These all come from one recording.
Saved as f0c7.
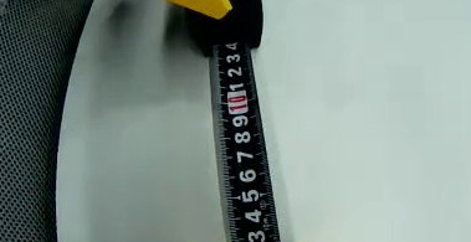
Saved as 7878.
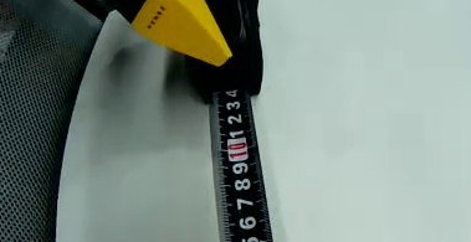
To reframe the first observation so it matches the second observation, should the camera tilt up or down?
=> up
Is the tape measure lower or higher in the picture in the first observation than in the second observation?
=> higher
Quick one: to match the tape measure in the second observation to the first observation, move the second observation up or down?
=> up
